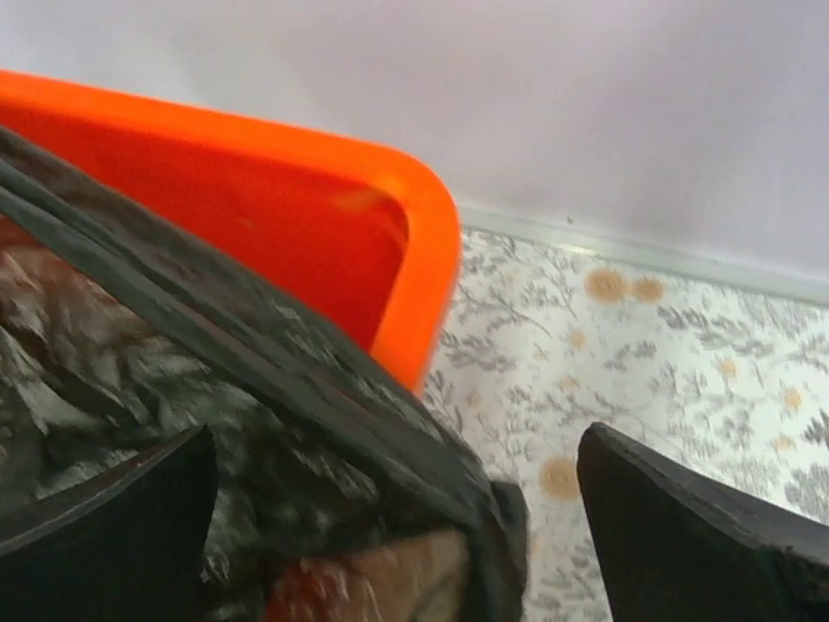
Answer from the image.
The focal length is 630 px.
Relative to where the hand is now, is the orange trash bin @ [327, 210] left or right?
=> left
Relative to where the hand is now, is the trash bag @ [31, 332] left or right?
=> left
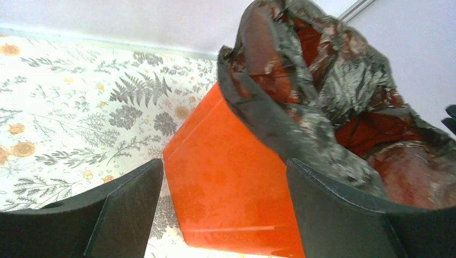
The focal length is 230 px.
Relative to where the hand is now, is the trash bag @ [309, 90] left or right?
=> right
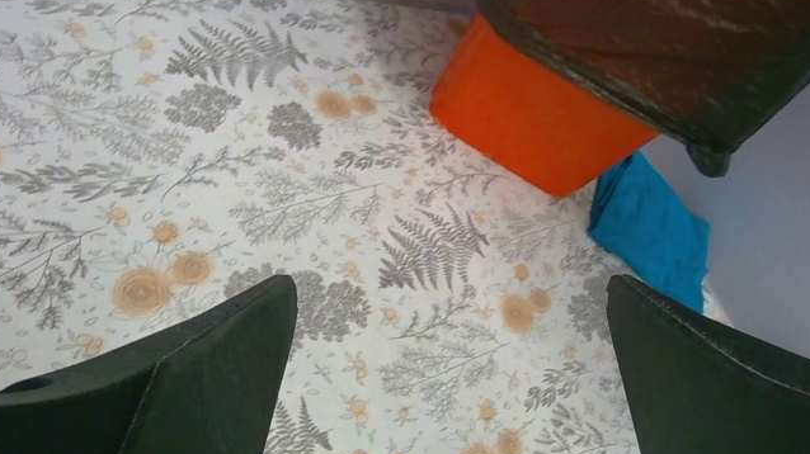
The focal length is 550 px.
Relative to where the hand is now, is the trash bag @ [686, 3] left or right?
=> right
